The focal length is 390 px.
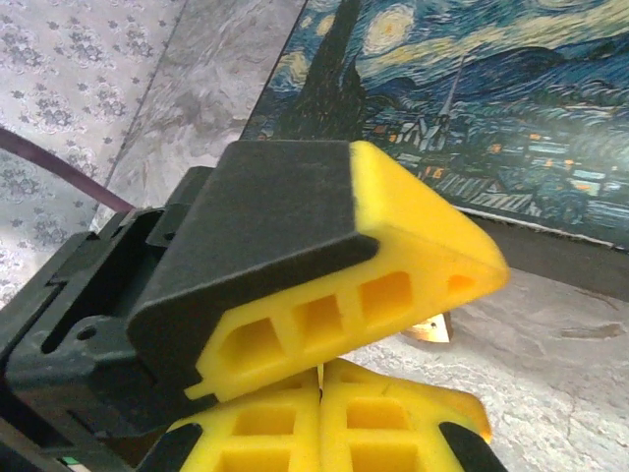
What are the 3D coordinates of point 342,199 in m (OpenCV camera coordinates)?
(0.005, -0.006, 0.065)

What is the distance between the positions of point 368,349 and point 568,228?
151 millimetres

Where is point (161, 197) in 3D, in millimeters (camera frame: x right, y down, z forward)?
(-193, -49, 480)

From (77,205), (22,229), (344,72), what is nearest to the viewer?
(344,72)

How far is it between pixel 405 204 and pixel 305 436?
0.137ft

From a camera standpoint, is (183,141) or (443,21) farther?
(183,141)

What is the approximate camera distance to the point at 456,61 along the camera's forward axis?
0.555 ft

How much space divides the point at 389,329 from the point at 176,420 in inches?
1.58

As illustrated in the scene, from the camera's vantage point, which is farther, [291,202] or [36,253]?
[36,253]

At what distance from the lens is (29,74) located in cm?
55.2

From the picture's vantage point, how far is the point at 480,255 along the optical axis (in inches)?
2.81

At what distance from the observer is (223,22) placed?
21.29 inches

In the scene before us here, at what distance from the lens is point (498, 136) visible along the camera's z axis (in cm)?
14.6

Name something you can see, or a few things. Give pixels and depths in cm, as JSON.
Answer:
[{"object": "painted box", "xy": [472, 108], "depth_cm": 15.7}, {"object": "padlock", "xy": [433, 329], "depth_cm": 20.8}]

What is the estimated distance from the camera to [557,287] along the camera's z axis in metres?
0.192

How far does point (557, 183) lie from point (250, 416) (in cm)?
12.1

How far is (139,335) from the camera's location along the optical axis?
0.054 meters

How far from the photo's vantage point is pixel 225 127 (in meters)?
0.441
